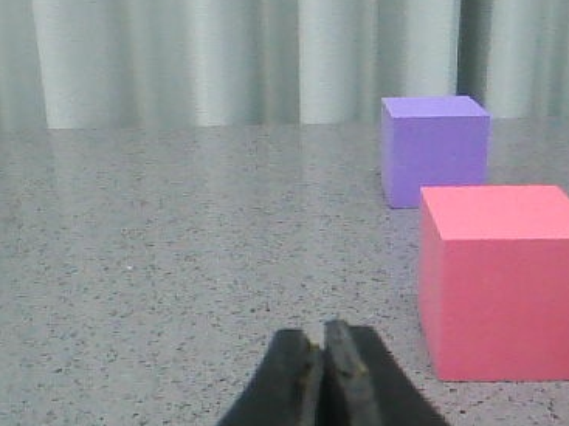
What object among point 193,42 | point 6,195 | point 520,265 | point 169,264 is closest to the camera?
point 520,265

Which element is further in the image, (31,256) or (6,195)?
(6,195)

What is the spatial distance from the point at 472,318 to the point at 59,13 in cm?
50.5

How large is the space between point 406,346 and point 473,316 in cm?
4.4

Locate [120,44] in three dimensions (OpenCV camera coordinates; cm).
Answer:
(-14.7, -15.1, 69.0)

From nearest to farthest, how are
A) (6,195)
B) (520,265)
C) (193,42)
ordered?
(520,265)
(6,195)
(193,42)

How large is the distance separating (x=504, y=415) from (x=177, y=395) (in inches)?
4.80

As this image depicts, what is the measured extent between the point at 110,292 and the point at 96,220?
10.6 centimetres

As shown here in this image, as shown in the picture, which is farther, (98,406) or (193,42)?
(193,42)

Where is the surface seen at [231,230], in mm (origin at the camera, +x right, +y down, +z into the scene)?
(-31, 10, 453)

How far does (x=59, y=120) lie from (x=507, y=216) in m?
0.50

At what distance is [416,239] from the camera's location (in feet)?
1.41

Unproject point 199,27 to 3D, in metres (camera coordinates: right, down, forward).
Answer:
(-0.074, -0.162, 0.664)

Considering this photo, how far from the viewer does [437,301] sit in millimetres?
293

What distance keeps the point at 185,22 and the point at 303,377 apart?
0.61m

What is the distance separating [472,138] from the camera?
0.46 meters

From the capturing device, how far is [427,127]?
46.0 centimetres

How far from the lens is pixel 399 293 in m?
0.37

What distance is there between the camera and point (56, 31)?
665 mm

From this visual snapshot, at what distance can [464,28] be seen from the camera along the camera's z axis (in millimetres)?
695

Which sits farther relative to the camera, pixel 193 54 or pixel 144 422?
pixel 193 54

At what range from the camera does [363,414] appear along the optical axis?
8.9 centimetres

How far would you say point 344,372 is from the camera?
0.10 m
